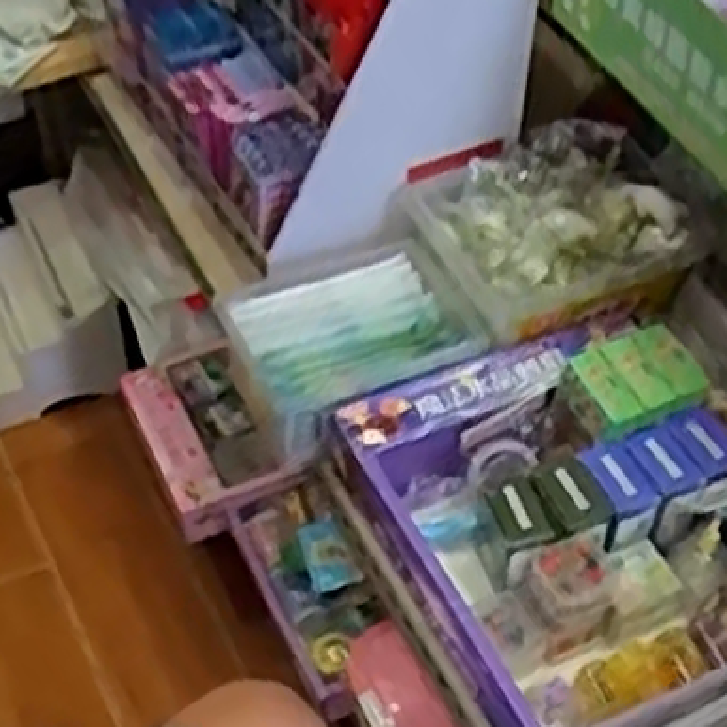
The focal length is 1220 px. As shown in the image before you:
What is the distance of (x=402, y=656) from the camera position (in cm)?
102.0

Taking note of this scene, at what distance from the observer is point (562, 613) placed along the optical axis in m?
0.798

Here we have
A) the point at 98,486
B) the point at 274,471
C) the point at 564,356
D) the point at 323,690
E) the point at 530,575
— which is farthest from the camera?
the point at 98,486

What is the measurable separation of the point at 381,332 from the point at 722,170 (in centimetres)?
27.1

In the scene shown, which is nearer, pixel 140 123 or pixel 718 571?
pixel 718 571

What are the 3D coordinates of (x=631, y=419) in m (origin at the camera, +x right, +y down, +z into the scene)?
(0.183, 0.039, 0.854)

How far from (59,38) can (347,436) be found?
61.0 centimetres

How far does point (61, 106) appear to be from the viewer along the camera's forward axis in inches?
60.43

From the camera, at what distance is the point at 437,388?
0.907m

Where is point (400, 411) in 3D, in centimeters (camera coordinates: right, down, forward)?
(2.6, 3.5, 89.5)

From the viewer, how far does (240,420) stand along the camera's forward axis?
4.270ft

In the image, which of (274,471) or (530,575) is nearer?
(530,575)

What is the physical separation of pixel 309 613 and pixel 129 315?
431mm

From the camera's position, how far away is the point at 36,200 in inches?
63.00

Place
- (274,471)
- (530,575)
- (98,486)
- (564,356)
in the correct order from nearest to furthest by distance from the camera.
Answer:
(530,575)
(564,356)
(274,471)
(98,486)

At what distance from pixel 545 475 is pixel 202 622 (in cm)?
66.0

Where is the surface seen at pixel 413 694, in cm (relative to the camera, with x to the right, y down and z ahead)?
(4.2, 27.5, 100.2)

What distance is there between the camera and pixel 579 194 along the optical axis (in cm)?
96.6

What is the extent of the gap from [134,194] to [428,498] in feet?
2.319

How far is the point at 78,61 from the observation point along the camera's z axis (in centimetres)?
125.7

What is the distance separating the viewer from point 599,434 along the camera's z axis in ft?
2.832

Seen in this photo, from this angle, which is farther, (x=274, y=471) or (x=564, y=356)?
(x=274, y=471)

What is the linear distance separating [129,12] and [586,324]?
21.54 inches
